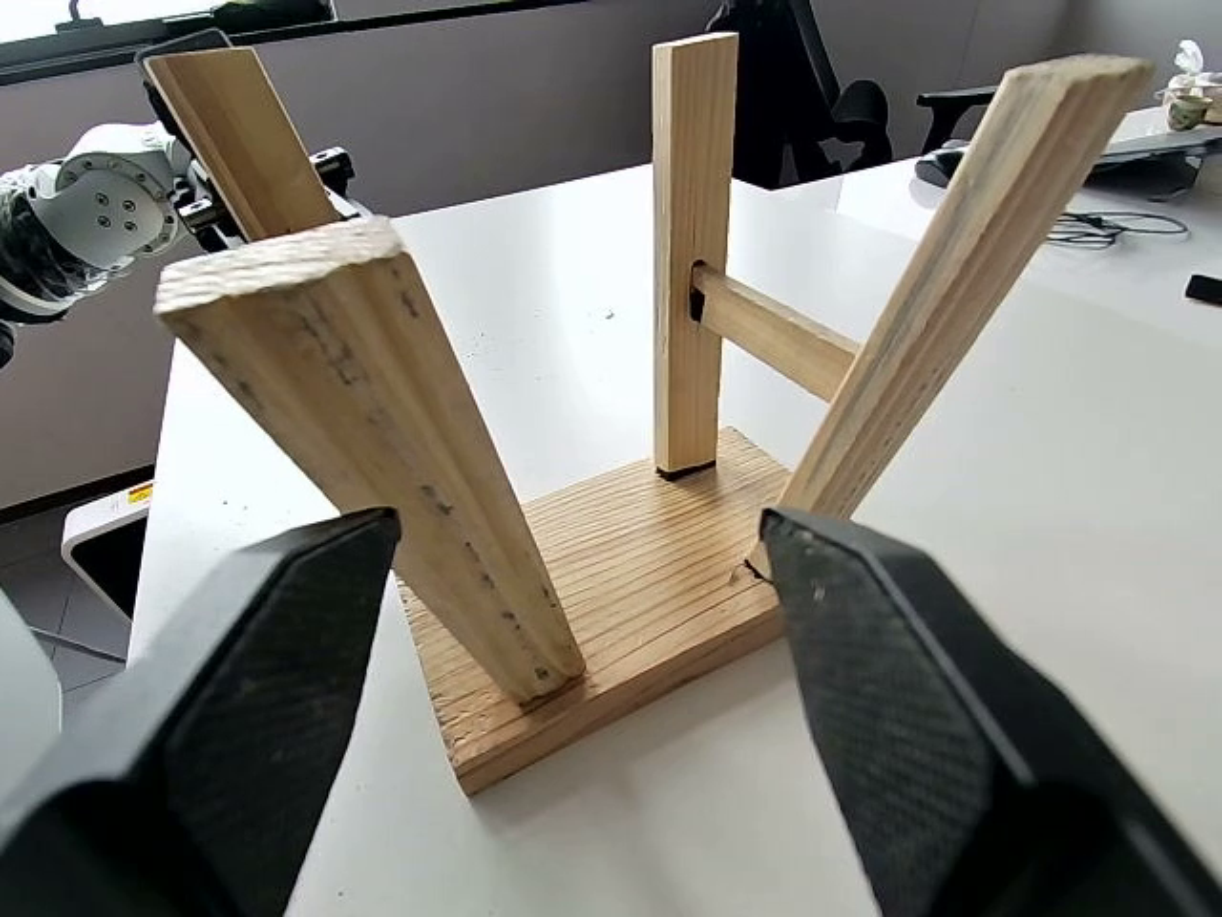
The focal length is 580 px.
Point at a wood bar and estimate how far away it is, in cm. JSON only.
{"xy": [812, 354], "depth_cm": 20.4}
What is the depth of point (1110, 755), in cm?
4.8
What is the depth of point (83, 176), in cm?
29.7
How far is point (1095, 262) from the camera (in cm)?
54.7
